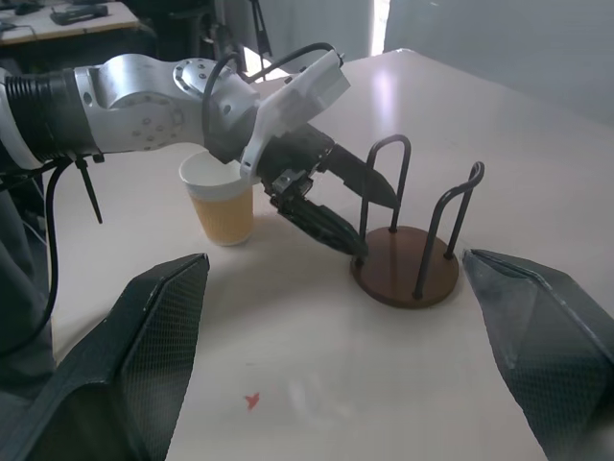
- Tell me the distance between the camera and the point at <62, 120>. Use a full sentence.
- From the look of it, the point at <62, 120> is 266 millimeters from the camera.
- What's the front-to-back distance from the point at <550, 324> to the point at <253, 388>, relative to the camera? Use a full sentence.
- Along the optical axis, the point at <253, 388> is offset behind the point at <550, 324> by 220 millimeters.
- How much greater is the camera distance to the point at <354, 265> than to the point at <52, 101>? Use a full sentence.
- Compared with the point at <52, 101>, the point at <354, 265> is farther from the lens by 111 millimeters.
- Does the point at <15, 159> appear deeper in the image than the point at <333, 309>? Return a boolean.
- False
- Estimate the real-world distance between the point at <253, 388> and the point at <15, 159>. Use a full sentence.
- The direct distance between the point at <253, 388> and the point at <15, 159> works out to 241 millimeters.
